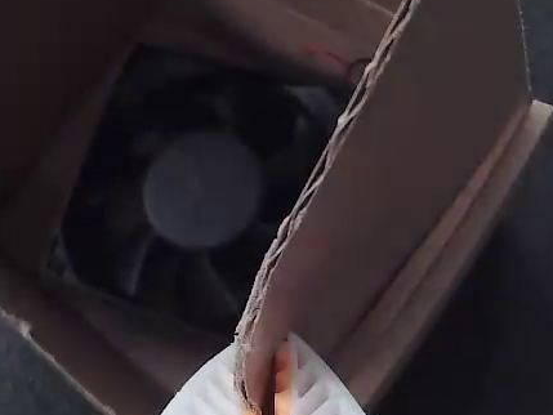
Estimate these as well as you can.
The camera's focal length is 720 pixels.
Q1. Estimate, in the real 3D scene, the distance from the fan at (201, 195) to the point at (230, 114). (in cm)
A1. 3.3

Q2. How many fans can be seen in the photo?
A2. There is one fan.

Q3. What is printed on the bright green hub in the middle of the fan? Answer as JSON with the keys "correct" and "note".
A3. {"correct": false, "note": "The hub in the middle of the fan is grey, not bright green, and no print on it can be made out."}

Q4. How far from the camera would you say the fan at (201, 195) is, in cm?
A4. 25.1

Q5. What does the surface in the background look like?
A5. It is a plain, dark grey surface.

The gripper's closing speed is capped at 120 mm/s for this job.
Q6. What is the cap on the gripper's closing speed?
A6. 120 mm/s

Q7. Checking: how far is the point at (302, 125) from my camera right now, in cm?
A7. 25.7

